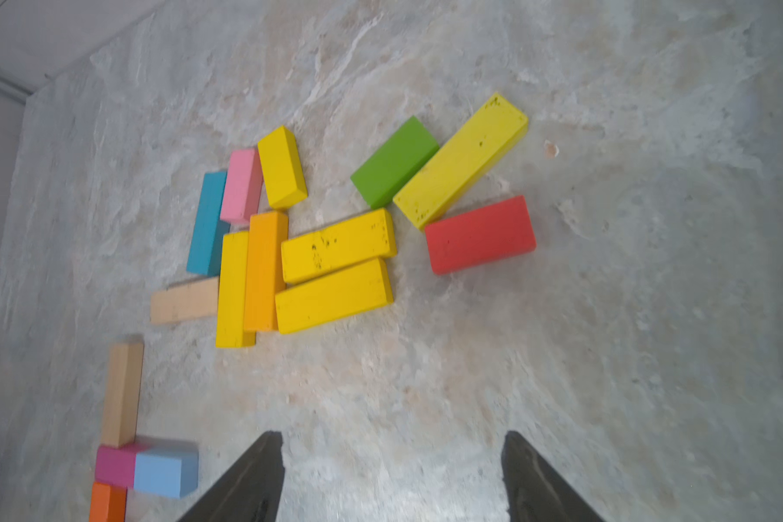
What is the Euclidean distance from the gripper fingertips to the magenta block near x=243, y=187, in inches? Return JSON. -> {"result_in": 9.5}
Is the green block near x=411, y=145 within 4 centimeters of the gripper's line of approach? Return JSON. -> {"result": false}
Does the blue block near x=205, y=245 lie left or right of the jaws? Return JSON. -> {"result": "left"}
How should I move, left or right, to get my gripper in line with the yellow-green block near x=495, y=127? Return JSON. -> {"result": "right"}
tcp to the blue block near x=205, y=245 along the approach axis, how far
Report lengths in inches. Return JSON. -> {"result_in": 7.3}
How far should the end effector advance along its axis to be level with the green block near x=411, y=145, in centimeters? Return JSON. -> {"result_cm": 15.5}
